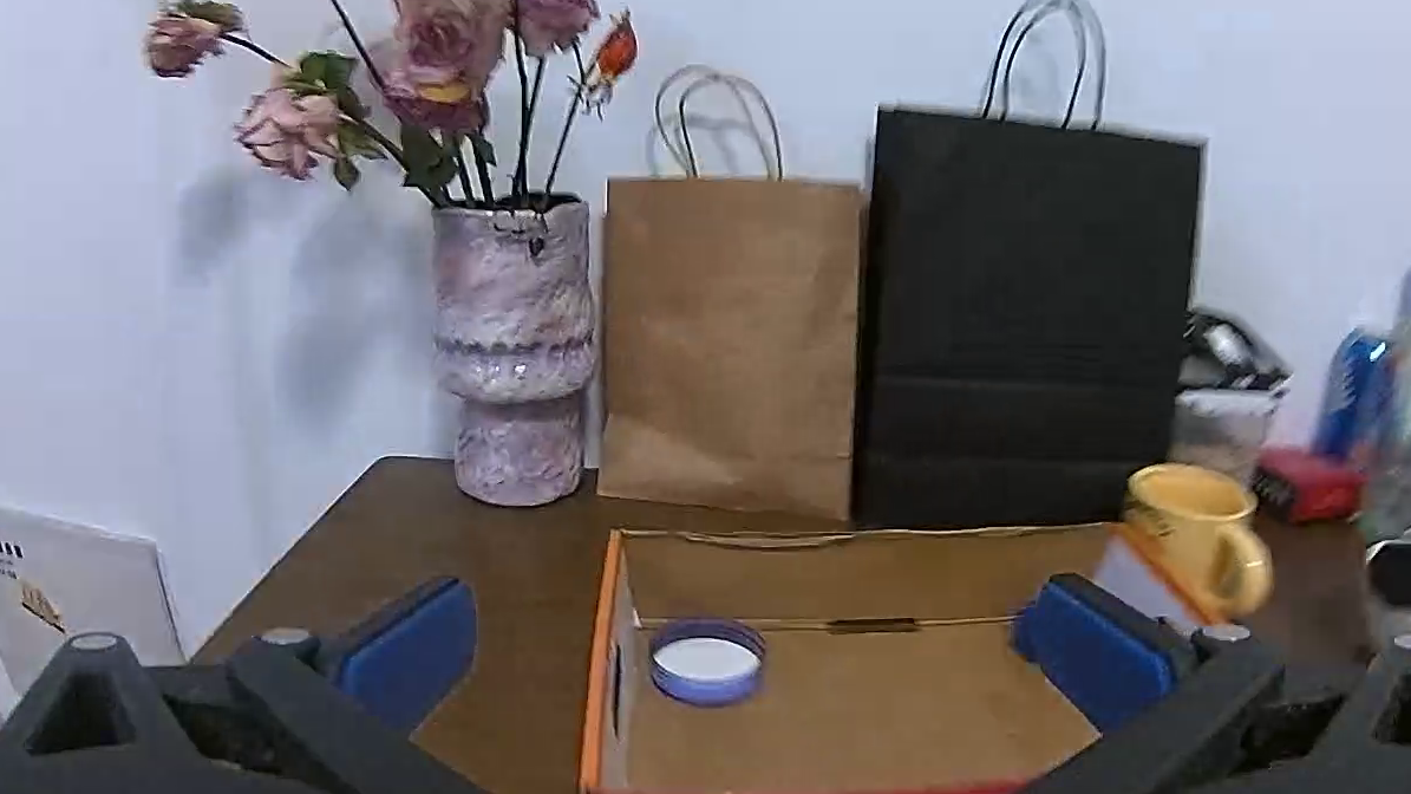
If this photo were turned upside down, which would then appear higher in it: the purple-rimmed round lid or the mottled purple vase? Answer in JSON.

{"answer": "the purple-rimmed round lid"}

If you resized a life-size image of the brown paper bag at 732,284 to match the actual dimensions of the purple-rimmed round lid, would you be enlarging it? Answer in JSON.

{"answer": "no"}

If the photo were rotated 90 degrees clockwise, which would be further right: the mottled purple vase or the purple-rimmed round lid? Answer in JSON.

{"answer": "the mottled purple vase"}

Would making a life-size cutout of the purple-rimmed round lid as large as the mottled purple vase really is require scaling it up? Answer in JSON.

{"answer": "yes"}

